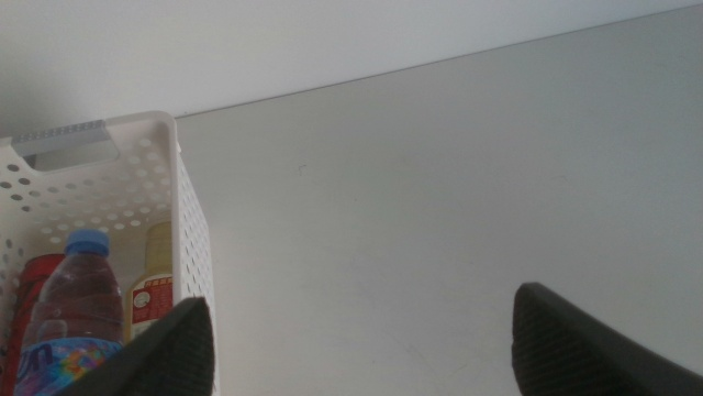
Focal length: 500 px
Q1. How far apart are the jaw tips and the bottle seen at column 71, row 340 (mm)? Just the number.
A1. 273

